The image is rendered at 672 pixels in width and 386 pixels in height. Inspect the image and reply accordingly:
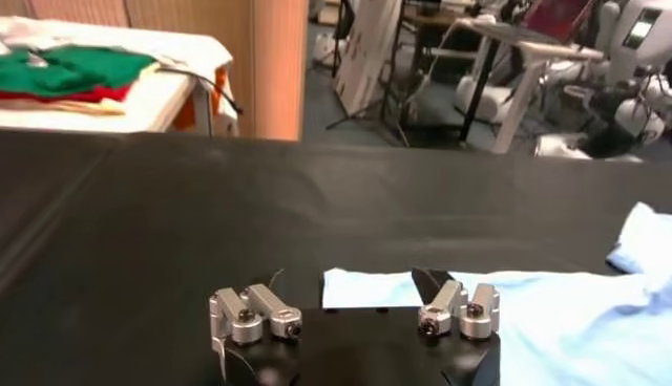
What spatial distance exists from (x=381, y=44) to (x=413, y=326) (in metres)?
2.305

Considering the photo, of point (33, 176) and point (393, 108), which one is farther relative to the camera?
point (393, 108)

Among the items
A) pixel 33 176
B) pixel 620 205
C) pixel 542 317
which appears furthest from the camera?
pixel 620 205

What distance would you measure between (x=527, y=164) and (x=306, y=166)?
0.326 metres

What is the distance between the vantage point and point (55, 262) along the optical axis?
0.273 metres

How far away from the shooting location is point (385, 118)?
7.709ft

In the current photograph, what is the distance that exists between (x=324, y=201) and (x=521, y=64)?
2921 mm

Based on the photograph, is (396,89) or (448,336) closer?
(448,336)

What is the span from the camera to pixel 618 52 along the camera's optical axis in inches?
62.90

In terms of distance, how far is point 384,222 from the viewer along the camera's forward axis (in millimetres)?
361

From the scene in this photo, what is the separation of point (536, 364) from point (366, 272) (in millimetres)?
142

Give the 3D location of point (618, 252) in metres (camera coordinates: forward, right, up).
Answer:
(0.348, 0.289, -0.059)

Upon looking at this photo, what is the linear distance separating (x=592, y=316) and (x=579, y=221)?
0.150 m

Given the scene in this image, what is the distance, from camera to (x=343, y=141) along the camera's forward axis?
2.269 meters

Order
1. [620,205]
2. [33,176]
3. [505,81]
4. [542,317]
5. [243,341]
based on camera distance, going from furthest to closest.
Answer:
[505,81] > [620,205] > [33,176] > [542,317] > [243,341]

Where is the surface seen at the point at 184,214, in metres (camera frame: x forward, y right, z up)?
(0.336, -0.149, -0.020)

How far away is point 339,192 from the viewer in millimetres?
395

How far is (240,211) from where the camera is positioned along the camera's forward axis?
1.145 feet

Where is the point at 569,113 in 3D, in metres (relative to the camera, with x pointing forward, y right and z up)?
(2.869, 1.963, 0.676)

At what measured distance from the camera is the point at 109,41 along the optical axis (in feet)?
2.031

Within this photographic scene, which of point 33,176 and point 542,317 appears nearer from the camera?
point 542,317

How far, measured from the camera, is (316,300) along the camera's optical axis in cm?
27.5

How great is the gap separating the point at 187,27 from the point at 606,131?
7.568ft
